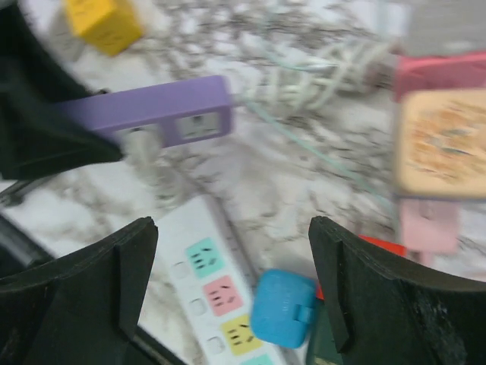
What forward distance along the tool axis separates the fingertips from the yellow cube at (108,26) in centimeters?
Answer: 28.8
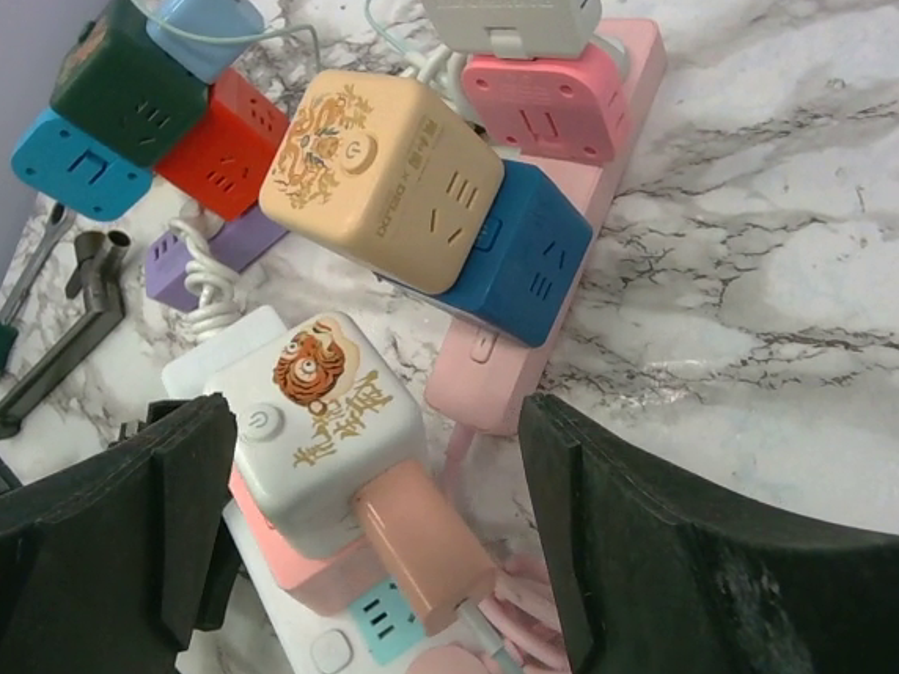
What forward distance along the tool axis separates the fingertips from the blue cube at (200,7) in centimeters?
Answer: 22.5
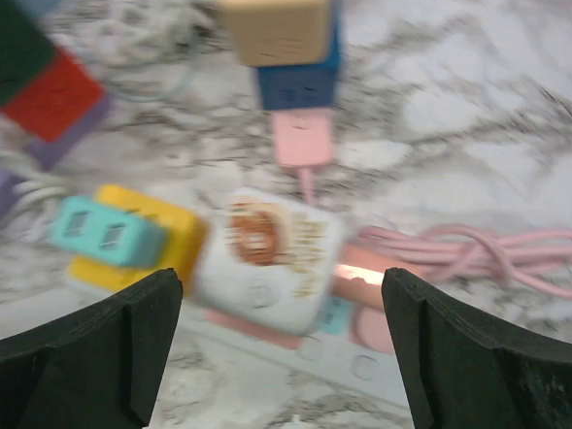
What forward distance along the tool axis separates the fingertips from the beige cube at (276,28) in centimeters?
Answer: 12.8
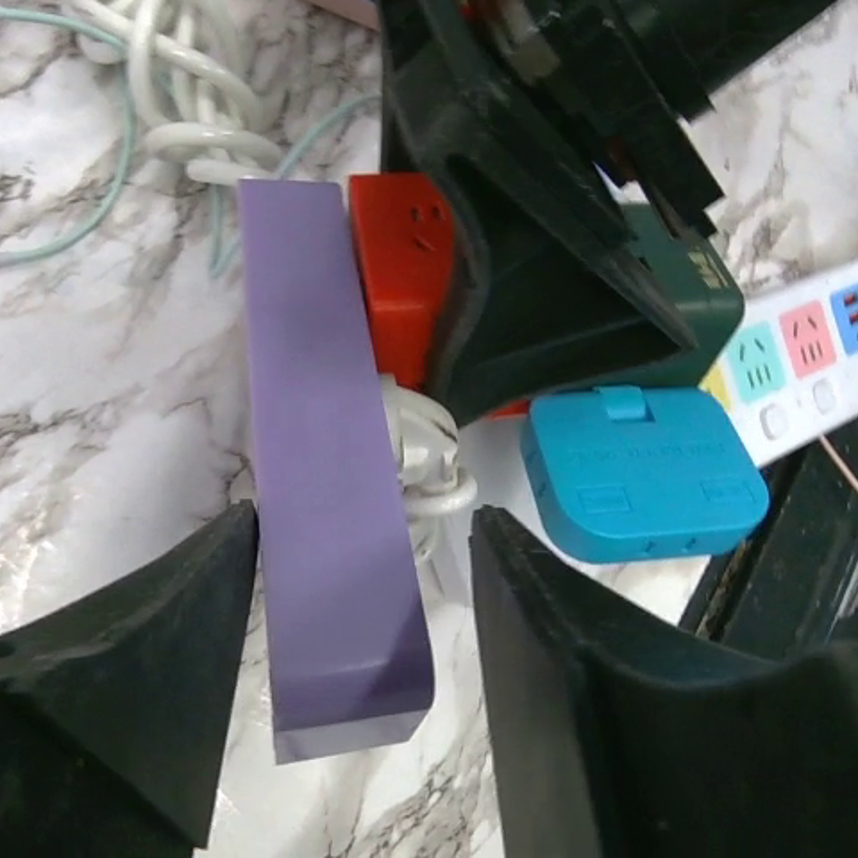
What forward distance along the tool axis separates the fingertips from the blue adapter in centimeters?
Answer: 3.8
